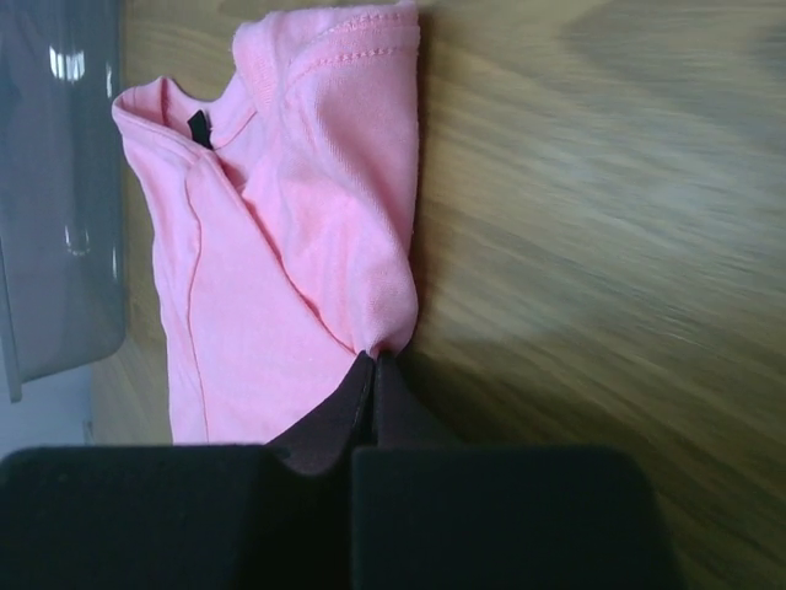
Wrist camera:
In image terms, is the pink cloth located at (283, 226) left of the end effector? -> yes
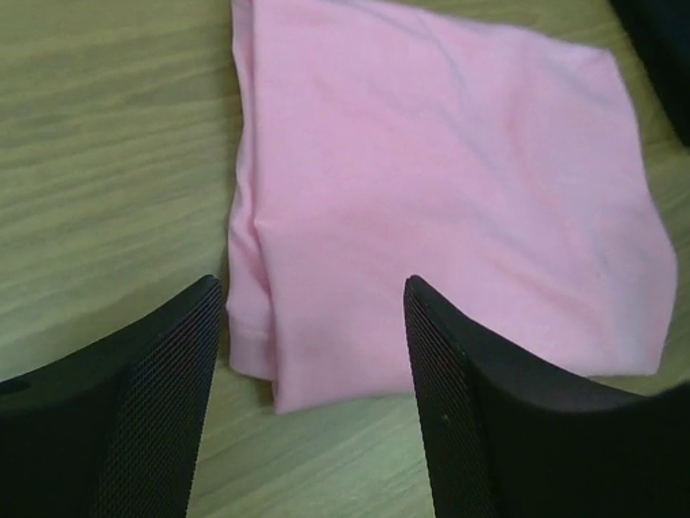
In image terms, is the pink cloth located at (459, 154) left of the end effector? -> no
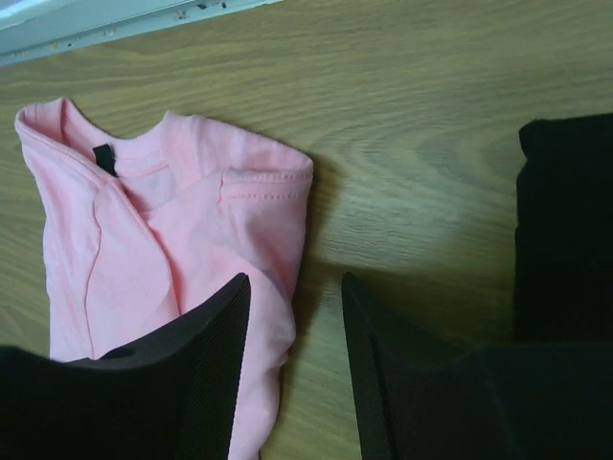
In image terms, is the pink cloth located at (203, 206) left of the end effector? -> yes
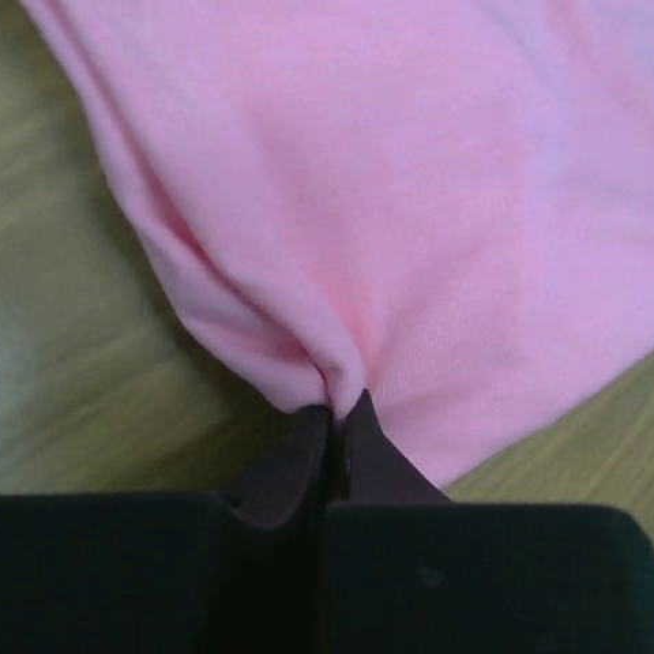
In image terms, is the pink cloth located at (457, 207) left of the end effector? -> no
